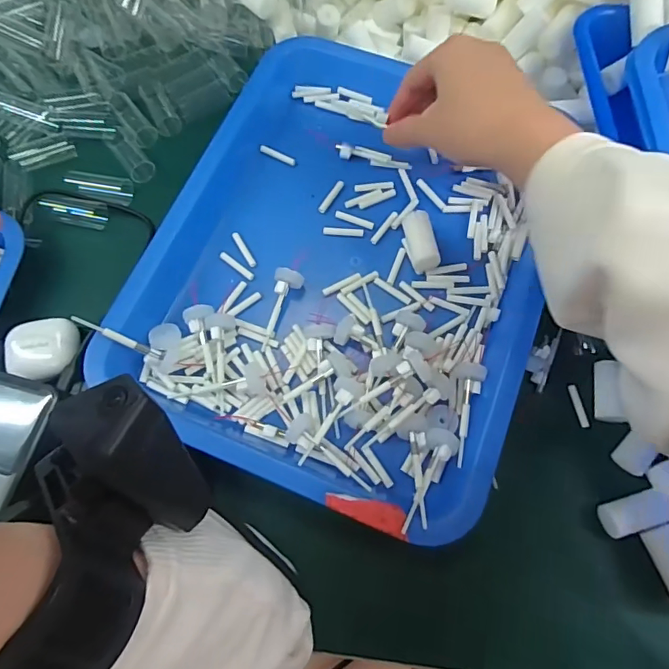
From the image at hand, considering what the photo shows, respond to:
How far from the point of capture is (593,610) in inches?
12.61

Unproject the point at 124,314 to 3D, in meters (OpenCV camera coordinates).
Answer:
(-0.139, -0.013, 0.326)

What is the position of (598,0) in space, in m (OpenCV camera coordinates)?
(0.203, -0.256, 0.379)

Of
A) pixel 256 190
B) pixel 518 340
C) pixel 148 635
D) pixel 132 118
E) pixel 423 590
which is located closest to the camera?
pixel 148 635

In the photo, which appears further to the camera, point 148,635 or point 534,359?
point 534,359

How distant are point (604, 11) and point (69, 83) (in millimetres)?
454

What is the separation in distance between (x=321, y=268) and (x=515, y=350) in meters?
0.148

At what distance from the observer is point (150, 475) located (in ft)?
0.579

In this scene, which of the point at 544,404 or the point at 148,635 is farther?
the point at 544,404

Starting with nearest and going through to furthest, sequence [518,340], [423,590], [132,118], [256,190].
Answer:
[518,340]
[423,590]
[256,190]
[132,118]

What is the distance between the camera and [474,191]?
380mm

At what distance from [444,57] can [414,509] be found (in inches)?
10.45

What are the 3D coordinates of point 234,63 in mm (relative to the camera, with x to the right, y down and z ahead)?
(-91, -247, 449)

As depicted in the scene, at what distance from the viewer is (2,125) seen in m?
0.418

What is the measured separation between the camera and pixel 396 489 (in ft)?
1.030

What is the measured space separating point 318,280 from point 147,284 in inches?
4.68

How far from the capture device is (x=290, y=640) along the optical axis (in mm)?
246

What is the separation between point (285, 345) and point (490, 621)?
0.235 m

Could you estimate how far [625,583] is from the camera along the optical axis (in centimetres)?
31.5

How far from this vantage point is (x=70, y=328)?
1.195ft

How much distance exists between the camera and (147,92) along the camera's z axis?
1.440 ft

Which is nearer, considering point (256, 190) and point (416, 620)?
point (416, 620)

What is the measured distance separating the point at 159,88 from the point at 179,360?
0.866 ft
